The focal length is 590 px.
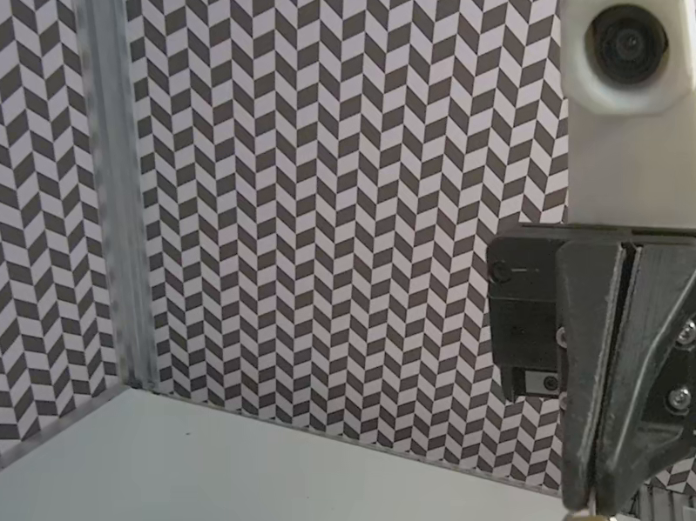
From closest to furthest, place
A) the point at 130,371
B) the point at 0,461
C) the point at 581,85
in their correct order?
the point at 581,85, the point at 0,461, the point at 130,371

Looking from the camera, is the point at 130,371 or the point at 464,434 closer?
the point at 464,434

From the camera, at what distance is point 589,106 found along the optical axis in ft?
0.502

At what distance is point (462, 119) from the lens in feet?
2.293

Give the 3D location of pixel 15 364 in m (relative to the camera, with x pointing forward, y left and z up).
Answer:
(0.810, 0.338, -0.118)

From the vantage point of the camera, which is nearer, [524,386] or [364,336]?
[524,386]

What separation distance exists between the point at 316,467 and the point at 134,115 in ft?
1.468

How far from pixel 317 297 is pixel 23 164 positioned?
0.309 meters

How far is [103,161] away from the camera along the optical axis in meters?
0.861

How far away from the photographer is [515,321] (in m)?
0.198

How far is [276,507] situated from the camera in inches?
27.38

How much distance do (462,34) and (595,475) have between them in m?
0.625

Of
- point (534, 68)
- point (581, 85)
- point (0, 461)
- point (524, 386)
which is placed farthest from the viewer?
point (0, 461)

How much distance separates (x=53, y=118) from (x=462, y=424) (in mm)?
562

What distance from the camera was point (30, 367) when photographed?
0.827 meters

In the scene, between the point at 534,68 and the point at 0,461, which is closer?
the point at 534,68

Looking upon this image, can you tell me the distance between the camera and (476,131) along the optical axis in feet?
2.284

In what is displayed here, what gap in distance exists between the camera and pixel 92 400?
0.895 metres

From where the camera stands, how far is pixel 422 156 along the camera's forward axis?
0.732 m

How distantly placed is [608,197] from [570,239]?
0.077 feet

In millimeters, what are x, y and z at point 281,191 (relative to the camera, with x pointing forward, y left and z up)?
(818, 67, 72)

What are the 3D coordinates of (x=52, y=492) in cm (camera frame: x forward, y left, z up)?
(72.6, 28.4, -23.2)

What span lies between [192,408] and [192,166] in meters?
0.285
